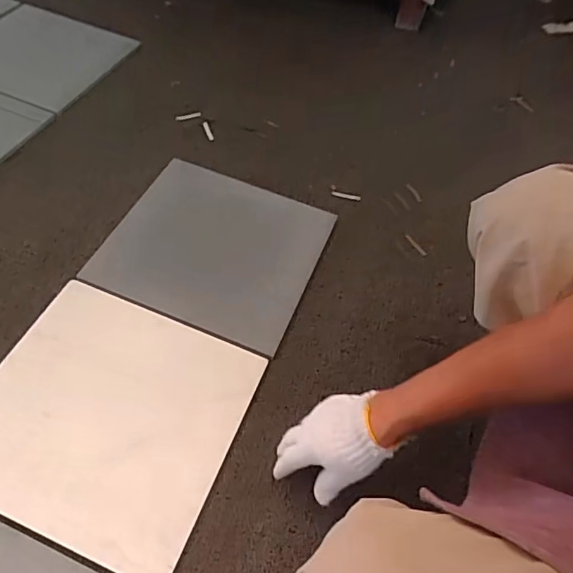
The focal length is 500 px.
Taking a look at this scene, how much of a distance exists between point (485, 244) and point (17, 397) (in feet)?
1.758

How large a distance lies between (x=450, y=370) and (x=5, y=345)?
54.3cm

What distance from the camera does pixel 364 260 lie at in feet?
2.700

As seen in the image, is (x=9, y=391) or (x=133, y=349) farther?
(x=133, y=349)

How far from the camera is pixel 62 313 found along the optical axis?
2.118ft

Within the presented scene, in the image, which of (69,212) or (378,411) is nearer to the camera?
(378,411)

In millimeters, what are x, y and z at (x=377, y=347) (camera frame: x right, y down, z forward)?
(126, 90, 726)

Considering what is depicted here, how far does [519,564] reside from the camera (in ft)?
0.838

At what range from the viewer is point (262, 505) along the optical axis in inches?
21.65

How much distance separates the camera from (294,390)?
2.143ft

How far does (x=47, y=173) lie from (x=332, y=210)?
1.659 feet

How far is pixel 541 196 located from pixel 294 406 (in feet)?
1.163

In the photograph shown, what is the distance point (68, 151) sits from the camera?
2.954 feet

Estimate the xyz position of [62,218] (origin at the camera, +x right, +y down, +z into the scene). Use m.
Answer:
(-0.359, -0.108, 0.779)

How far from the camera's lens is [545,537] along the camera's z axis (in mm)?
280

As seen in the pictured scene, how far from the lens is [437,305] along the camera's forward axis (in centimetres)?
78.5

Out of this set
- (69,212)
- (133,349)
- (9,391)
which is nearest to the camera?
(9,391)

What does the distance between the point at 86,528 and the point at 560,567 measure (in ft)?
1.454

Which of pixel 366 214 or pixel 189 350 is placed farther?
pixel 366 214

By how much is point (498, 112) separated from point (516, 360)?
39.03 inches

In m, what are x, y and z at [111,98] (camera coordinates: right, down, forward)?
(-0.346, -0.364, 0.984)

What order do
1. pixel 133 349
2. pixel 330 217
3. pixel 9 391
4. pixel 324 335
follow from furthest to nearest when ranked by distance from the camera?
pixel 330 217 → pixel 324 335 → pixel 133 349 → pixel 9 391

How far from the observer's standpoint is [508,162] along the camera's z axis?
117.9 cm
